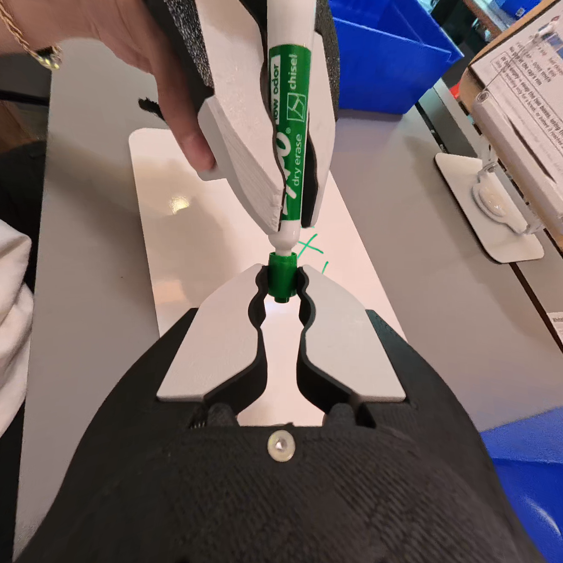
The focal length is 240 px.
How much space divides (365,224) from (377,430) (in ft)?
0.940

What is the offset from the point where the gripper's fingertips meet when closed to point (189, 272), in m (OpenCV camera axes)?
(-0.080, 0.000, 0.061)

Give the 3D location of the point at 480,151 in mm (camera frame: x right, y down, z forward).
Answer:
(429, -280, 509)

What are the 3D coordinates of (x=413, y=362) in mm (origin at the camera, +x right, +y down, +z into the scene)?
(41, 25, 72)

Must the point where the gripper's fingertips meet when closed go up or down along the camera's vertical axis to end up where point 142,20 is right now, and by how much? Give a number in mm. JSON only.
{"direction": "up", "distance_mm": 97}

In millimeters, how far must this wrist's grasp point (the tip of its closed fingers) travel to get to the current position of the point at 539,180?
345

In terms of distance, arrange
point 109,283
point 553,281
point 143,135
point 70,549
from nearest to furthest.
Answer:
point 70,549, point 109,283, point 143,135, point 553,281

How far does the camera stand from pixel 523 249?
40.4 centimetres

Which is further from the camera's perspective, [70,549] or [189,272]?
[189,272]

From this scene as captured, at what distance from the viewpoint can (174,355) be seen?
0.244 ft

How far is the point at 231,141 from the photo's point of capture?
0.296ft

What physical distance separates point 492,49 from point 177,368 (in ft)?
1.735

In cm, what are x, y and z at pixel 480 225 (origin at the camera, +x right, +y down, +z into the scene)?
(32.6, -9.2, 38.7)

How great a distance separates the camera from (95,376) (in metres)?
0.159

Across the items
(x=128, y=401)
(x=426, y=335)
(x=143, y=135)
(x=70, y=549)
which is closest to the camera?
(x=70, y=549)

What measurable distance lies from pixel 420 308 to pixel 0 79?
0.554 metres

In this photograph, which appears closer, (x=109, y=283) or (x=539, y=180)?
(x=109, y=283)

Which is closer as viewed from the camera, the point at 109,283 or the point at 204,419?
the point at 204,419

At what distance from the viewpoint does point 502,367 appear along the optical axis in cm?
28.7

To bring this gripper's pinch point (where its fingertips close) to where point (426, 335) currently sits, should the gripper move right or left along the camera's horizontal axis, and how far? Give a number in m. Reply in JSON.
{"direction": "right", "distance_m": 0.164}

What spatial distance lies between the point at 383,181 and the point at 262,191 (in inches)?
12.59

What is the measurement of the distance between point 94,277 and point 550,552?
0.383 metres

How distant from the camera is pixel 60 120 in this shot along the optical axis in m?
0.220

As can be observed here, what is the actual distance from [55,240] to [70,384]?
0.109m

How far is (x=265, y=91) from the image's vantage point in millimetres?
101

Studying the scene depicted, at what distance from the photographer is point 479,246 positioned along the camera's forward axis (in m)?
0.373

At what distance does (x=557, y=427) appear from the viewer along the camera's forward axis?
0.209 m
